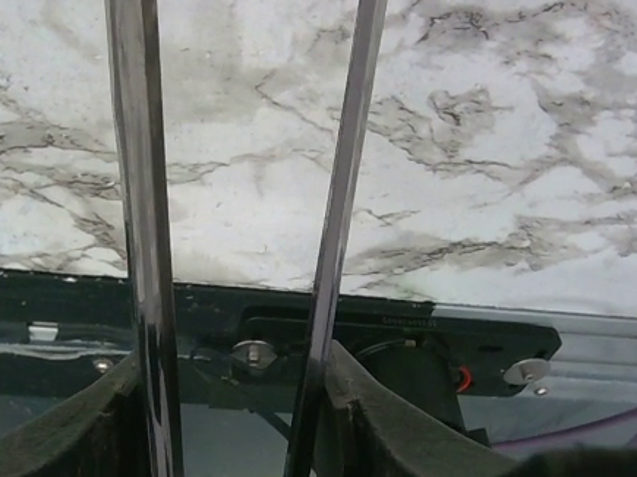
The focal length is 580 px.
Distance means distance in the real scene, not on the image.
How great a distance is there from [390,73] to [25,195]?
171 mm

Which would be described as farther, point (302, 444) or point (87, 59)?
point (87, 59)

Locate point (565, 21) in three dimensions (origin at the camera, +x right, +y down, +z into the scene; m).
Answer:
(0.091, -0.080, 0.228)

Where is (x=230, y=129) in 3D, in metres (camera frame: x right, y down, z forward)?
(-0.037, -0.046, 0.244)

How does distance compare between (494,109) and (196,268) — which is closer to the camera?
(494,109)

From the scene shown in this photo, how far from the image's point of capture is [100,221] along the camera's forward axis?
273 mm

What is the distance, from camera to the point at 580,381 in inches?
16.22

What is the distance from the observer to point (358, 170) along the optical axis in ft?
0.856

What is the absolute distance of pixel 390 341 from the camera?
33.9cm

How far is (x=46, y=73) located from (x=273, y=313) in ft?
0.574

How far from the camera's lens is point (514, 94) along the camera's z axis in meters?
0.247

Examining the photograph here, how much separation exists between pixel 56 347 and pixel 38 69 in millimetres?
186

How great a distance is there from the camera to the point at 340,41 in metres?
0.223

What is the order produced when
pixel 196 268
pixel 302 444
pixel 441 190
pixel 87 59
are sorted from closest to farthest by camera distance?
pixel 302 444
pixel 87 59
pixel 441 190
pixel 196 268

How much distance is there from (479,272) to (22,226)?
24.0cm

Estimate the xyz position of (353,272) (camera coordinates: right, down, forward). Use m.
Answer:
(0.018, 0.019, 0.316)

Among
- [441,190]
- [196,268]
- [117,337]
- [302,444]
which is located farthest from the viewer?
[117,337]

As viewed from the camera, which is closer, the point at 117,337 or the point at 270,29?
the point at 270,29

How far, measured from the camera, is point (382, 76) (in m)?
0.235

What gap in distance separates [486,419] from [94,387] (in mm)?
393

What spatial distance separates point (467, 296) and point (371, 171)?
11.3 centimetres

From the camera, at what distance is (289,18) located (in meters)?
0.215

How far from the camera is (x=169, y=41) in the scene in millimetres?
215
